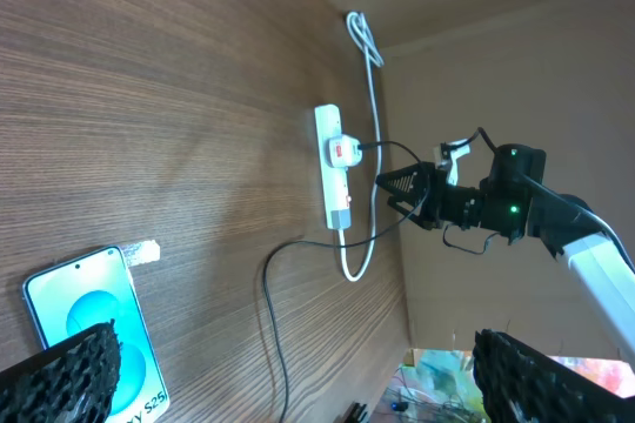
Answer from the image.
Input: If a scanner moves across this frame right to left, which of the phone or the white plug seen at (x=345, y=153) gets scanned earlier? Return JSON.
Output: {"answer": "the white plug"}
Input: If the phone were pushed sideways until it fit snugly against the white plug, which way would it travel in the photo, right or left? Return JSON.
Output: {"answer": "right"}
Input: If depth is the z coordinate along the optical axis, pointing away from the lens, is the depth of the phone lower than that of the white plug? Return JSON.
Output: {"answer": "yes"}
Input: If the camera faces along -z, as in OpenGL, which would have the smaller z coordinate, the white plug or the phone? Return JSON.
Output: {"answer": "the white plug"}
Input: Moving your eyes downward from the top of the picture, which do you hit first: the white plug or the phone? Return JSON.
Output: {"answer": "the white plug"}
